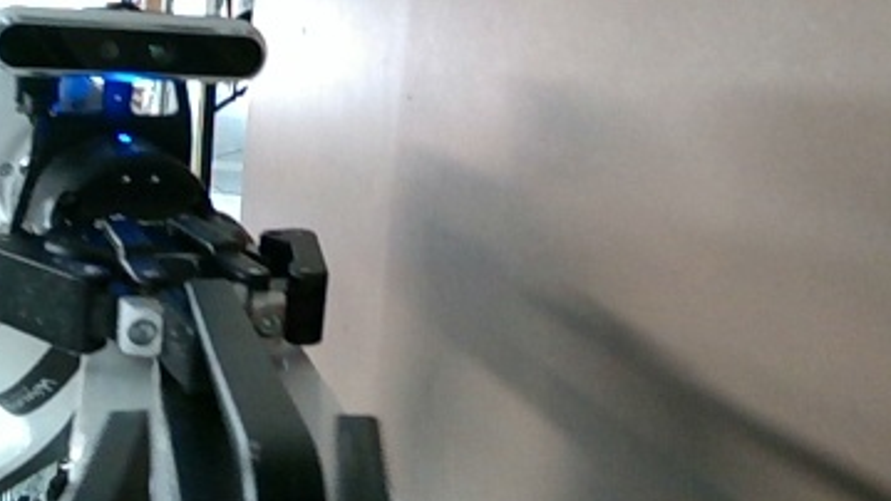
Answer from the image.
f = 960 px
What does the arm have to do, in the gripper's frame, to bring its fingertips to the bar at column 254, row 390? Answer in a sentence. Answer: I can touch the bar at column 254, row 390 with my fingertips by moving 2 mm right, 16 mm up and 4 mm back.
